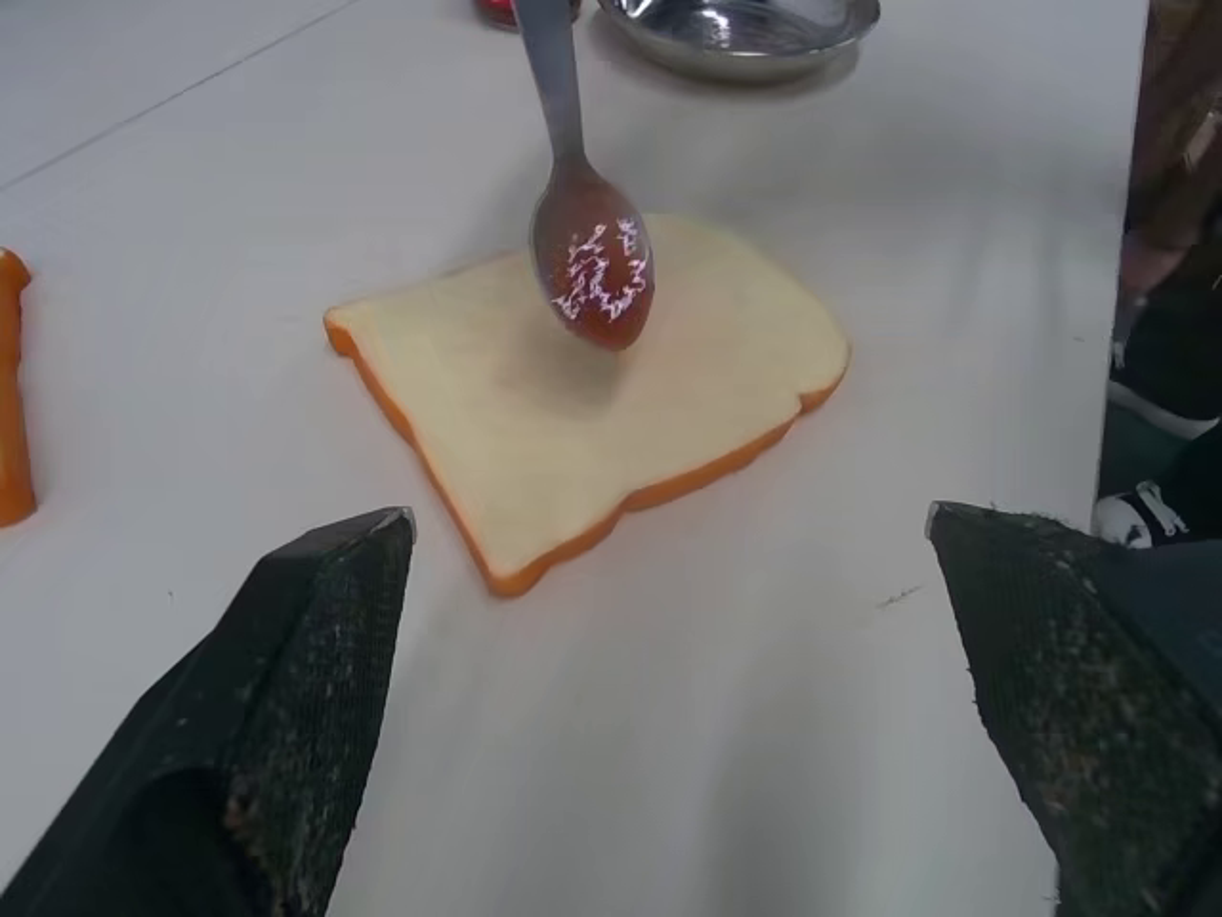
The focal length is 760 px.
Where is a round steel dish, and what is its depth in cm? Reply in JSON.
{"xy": [757, 58], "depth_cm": 33.5}
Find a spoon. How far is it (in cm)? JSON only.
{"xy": [592, 253], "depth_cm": 17.8}
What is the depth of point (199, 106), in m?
0.330
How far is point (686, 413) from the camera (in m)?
0.211
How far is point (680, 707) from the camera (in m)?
0.170
